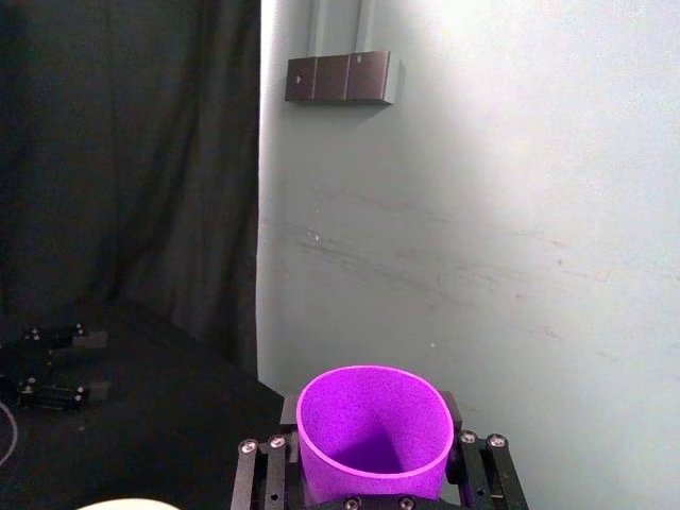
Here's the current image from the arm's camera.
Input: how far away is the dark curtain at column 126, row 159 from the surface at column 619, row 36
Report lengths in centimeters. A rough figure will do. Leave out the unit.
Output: 87
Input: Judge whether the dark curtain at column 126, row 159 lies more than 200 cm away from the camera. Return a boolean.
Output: False
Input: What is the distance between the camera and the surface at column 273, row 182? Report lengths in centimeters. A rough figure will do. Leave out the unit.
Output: 102
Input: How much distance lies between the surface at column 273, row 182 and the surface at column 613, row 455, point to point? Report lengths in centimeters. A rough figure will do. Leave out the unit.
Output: 84
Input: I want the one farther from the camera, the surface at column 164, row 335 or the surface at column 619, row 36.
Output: surface at column 164, row 335
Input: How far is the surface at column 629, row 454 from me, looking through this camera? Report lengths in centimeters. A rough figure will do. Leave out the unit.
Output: 59
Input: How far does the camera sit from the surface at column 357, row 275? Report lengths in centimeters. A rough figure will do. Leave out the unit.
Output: 88
